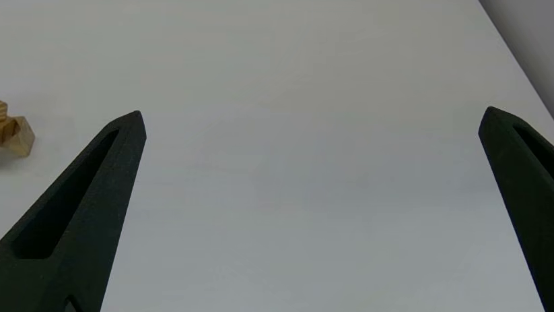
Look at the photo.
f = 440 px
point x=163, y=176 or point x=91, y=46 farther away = point x=91, y=46
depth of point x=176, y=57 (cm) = 52.6
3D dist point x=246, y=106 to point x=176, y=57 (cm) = 13.0
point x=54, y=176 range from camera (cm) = 38.8
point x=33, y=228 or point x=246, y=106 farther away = point x=246, y=106
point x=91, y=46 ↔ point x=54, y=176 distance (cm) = 22.1
